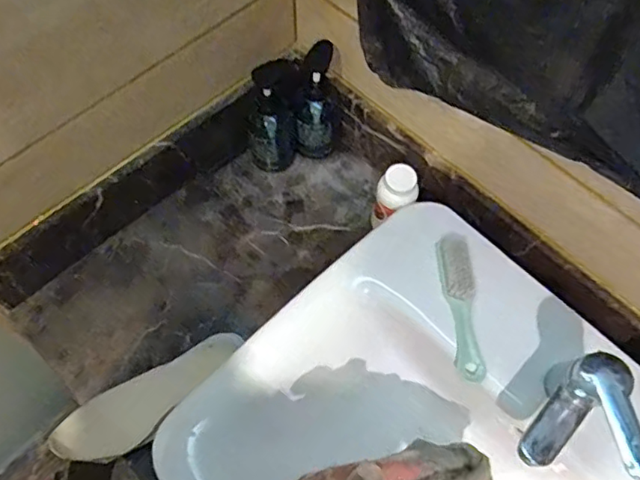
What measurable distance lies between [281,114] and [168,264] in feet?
0.829

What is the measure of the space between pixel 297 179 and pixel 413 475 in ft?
1.493

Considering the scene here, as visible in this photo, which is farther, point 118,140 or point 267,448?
point 118,140

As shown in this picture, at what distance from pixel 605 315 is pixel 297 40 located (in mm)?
537

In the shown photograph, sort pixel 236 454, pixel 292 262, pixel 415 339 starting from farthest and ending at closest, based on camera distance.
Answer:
pixel 292 262
pixel 415 339
pixel 236 454

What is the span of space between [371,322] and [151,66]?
390mm

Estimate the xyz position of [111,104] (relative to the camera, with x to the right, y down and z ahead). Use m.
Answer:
(-0.236, -0.153, 0.658)

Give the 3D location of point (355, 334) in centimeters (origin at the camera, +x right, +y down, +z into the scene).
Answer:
(4.0, 10.7, 65.6)

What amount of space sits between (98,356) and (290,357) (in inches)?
10.41

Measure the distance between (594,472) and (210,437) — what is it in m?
0.417

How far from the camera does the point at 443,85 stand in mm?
593

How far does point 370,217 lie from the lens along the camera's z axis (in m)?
0.798

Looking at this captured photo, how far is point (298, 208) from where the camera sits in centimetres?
82.2

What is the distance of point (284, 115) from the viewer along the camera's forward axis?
2.605 ft

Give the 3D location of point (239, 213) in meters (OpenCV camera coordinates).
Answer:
(-0.113, -0.037, 0.817)

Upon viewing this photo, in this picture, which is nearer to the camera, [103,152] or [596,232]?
[596,232]

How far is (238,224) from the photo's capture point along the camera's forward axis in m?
0.806

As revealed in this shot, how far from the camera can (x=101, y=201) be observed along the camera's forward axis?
0.736m

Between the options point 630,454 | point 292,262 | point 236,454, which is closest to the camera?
point 630,454

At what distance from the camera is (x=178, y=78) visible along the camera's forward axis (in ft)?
2.341

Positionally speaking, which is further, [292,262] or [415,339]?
[292,262]

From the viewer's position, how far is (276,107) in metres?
0.780

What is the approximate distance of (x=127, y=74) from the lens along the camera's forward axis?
653mm
